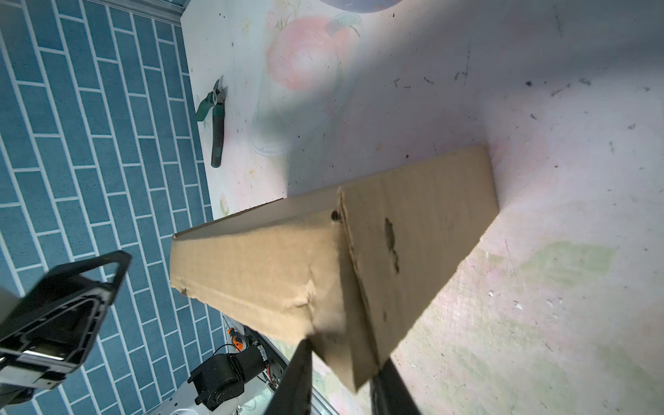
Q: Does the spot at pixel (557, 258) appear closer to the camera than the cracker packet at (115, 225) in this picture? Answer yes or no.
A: No cracker packet visible.
